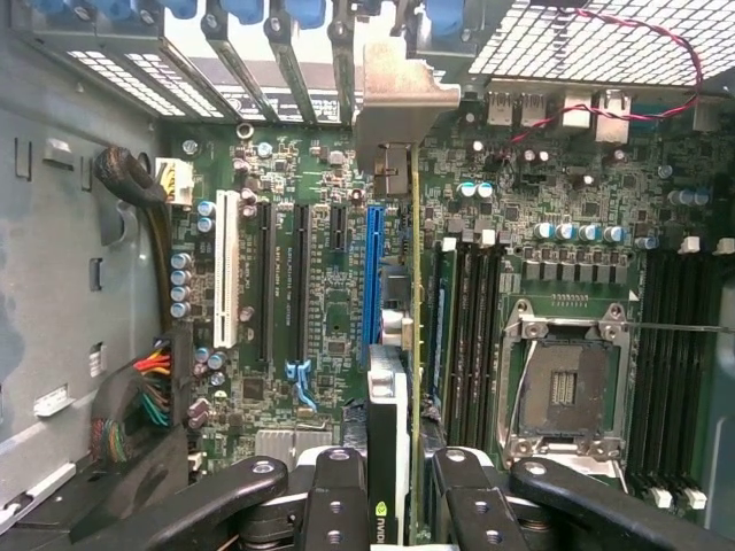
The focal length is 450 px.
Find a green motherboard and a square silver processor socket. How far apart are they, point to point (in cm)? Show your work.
Green motherboard: pixel (310, 343), depth ~ 26.2 cm
Square silver processor socket: pixel (570, 383), depth ~ 26.5 cm
Difference across the image ~ 15.4 cm
Depth difference = 26.5 - 26.2 = 0.3 cm
Total distance = sqrt(difference across the image**2 + depth difference**2) = sqrt(15.4**2 + 0.3**2) = 15.4 cm
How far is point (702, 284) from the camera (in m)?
0.261
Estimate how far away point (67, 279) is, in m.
0.179
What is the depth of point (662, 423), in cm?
26.7
